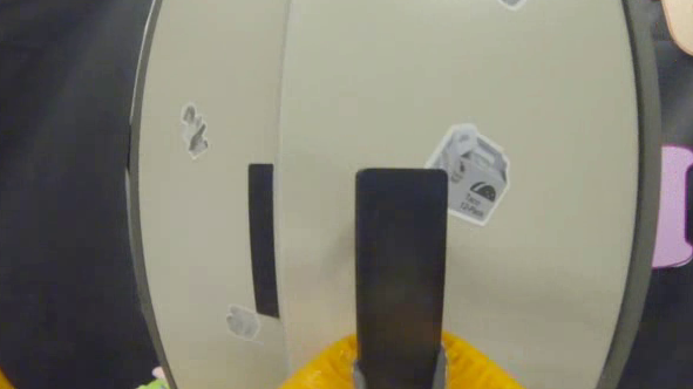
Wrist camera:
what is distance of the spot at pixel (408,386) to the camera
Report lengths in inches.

Around 4.3 in.

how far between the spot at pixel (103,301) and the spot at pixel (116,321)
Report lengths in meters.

Just about 0.083 m.

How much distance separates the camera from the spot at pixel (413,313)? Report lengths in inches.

It's 4.4 in away.

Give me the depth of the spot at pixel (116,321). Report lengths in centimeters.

It's about 92.4 cm away.

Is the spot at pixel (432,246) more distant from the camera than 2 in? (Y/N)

Y.

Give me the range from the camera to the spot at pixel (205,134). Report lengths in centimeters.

35.2 cm, roughly.

